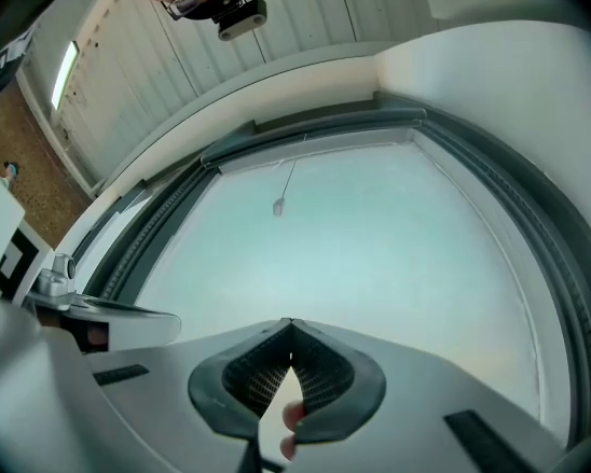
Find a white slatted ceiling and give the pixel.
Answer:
(299, 17)

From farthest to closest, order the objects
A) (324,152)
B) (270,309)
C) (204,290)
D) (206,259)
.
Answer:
(324,152) > (206,259) > (204,290) > (270,309)

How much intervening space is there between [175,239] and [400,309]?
54.4cm

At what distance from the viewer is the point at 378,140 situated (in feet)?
1.530

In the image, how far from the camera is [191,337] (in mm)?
204

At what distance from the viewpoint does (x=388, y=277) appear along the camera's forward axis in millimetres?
198

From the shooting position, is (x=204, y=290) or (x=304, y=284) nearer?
(x=304, y=284)

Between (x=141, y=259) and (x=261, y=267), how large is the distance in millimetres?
347

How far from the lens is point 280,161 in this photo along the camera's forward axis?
56.8cm

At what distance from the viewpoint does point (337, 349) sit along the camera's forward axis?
0.069 metres

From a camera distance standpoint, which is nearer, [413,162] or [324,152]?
[413,162]

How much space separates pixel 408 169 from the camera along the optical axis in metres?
0.349

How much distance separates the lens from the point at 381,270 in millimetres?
207

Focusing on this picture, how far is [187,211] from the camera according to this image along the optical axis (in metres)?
0.479

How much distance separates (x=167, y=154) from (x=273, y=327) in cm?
202.3

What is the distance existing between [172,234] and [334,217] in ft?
1.521

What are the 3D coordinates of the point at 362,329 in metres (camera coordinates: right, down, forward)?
(0.078, 0.106, 0.165)

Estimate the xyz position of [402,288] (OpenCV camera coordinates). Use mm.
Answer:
(138, 66, 182)
